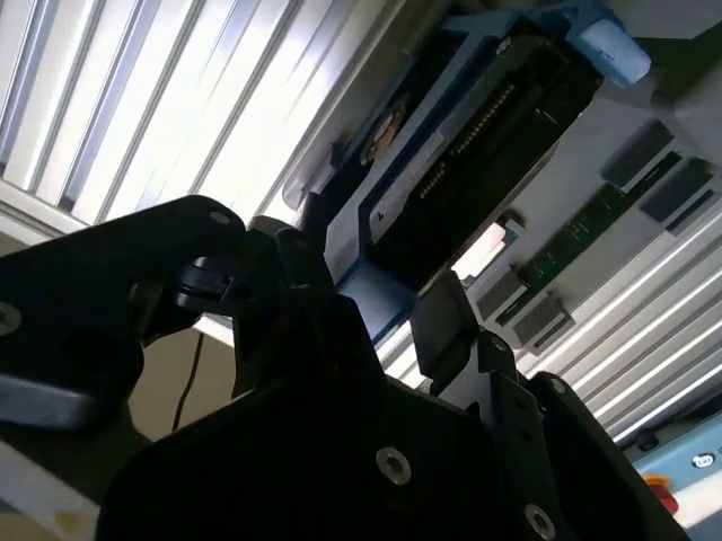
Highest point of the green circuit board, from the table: 3 centimetres.
